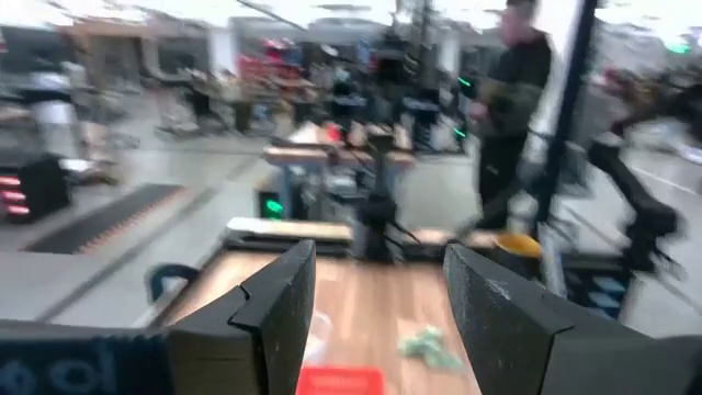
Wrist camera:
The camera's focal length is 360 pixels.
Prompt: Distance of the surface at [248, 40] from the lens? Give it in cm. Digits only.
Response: 430

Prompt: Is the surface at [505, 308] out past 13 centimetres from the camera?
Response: Nope.

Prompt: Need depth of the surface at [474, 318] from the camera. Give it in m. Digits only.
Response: 0.09

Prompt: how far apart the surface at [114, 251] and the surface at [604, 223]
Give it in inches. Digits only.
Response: 150

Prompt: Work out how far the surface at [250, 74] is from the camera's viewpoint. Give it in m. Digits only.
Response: 4.43

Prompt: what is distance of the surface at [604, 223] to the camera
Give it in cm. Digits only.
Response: 290

